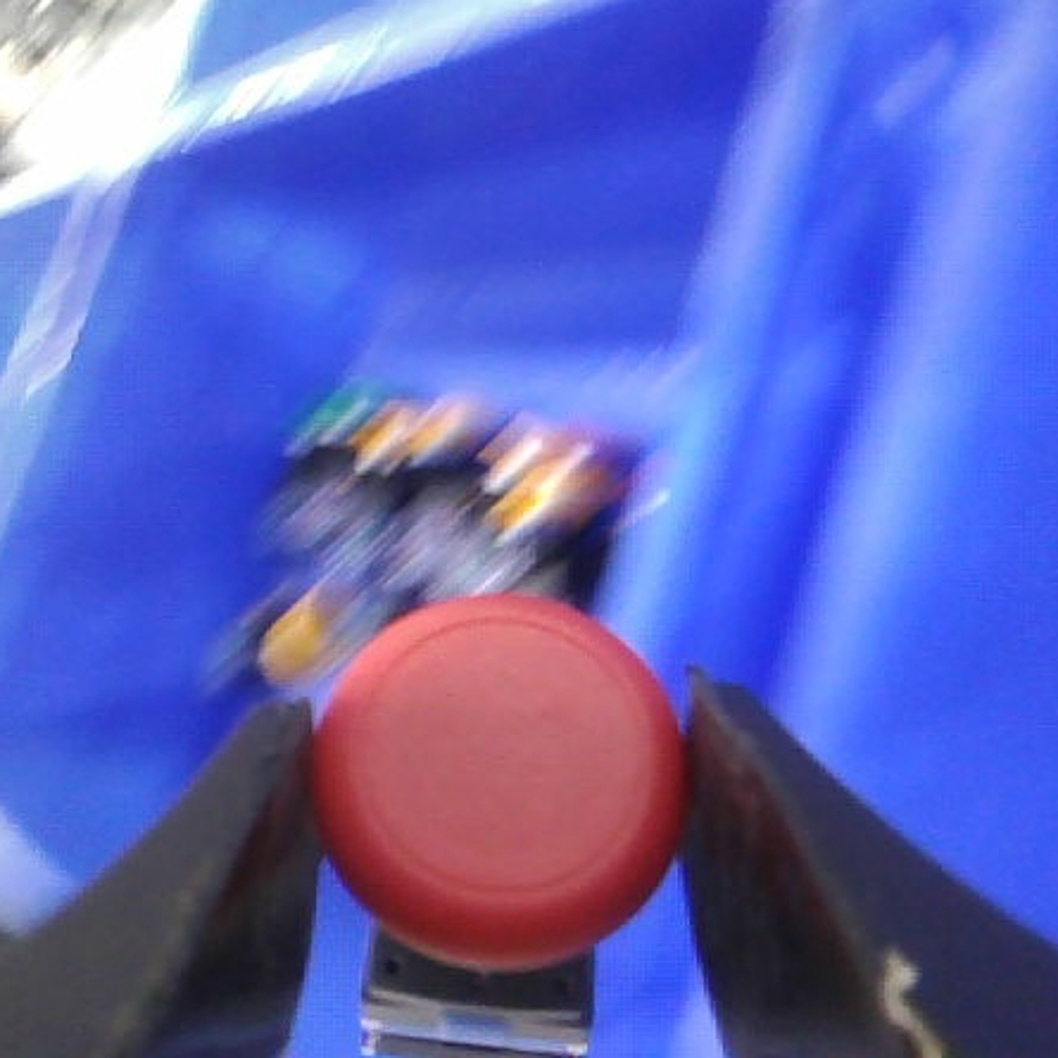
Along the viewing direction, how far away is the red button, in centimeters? 10.1
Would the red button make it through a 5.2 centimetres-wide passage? yes
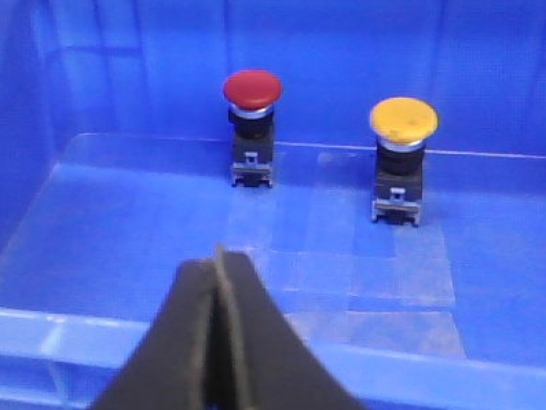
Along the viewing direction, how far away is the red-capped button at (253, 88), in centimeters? 41.3
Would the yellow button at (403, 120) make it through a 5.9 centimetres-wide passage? yes
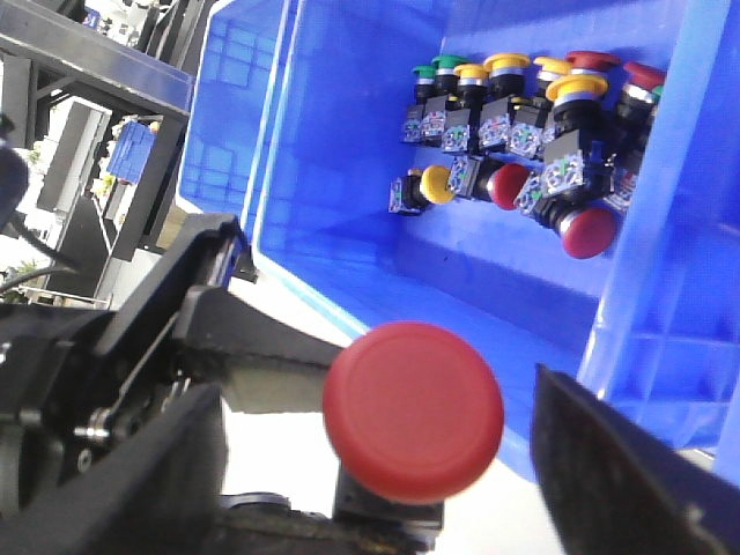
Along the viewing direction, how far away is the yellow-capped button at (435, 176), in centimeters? 53.4
